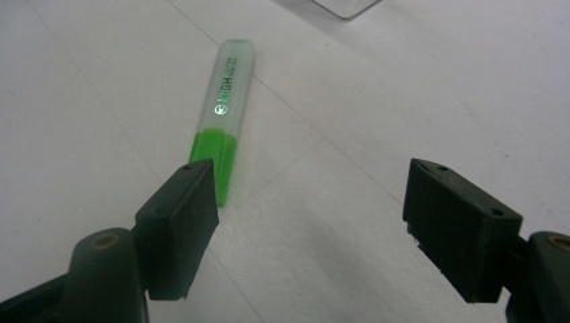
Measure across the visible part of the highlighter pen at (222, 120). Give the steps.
Actual size ≈ 2.4 cm
Edge pixels: (200, 116), (240, 124)
Size in the image = √((240 - 200)² + (124 - 116)²) = 41 px
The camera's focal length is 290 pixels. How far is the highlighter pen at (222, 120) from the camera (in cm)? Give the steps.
Depth = focal length · actual size / size in the image = 290 · 2.4 / 41 = 17.0 cm
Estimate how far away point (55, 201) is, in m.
0.165
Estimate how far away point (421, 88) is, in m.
0.200
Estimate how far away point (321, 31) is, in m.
0.228
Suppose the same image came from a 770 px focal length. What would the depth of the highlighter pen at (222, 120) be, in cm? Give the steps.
Depth = focal length · actual size / size in the image = 770 · 2.4 / 41 = 45.1 cm
